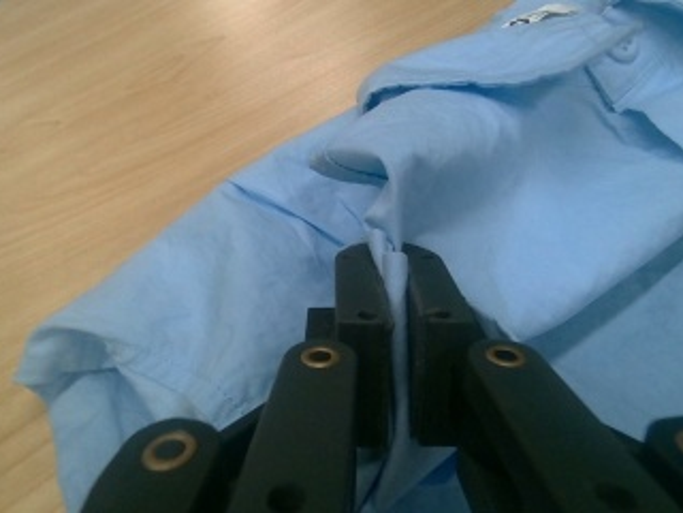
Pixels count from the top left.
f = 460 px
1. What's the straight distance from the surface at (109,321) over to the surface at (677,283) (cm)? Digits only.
15.7
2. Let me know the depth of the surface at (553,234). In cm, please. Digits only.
12.1
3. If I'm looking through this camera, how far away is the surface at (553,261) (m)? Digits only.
0.115
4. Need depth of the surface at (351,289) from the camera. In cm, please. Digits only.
8.7
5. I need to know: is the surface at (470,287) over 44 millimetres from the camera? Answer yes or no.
Yes.
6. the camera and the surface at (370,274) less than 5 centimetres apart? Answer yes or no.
No.
